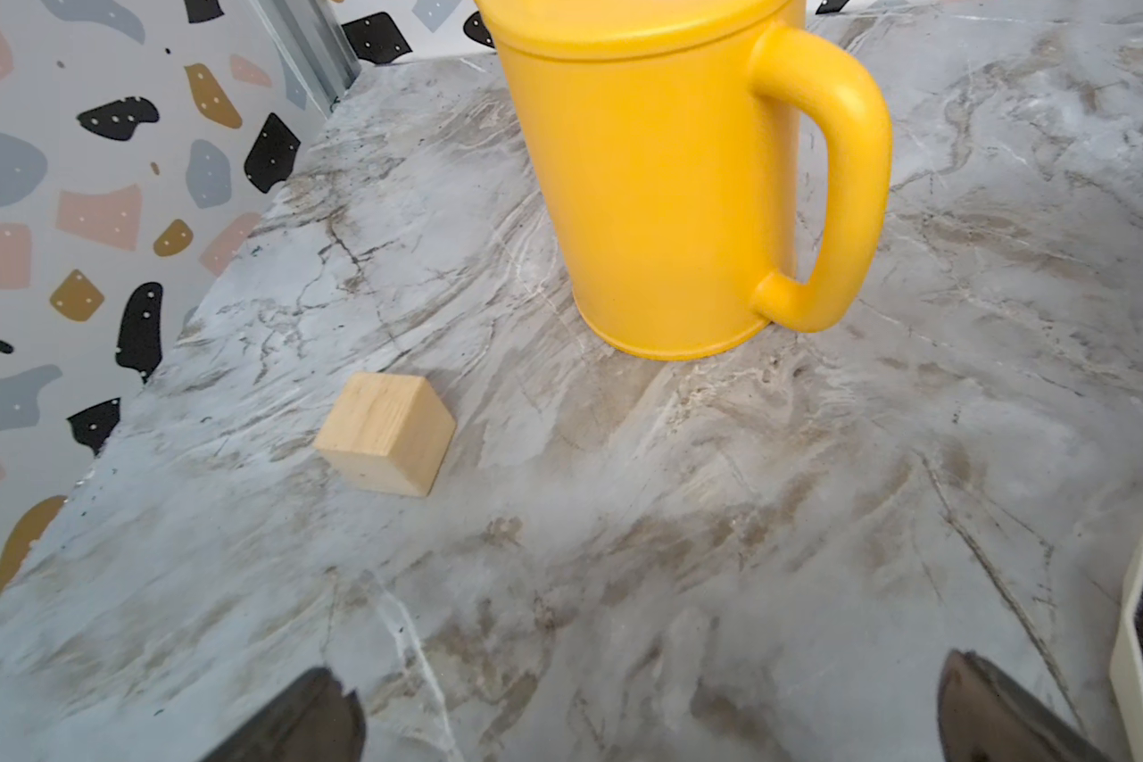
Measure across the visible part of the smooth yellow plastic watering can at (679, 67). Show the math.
Real span ≈ 8.7 cm
Edge pixels: (527, 143), (804, 5)
Span in pixels = √((804 − 527)² + (143 − 5)²) = 309 px
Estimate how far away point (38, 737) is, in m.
0.186
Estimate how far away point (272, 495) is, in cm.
22.6
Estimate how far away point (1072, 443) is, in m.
0.190
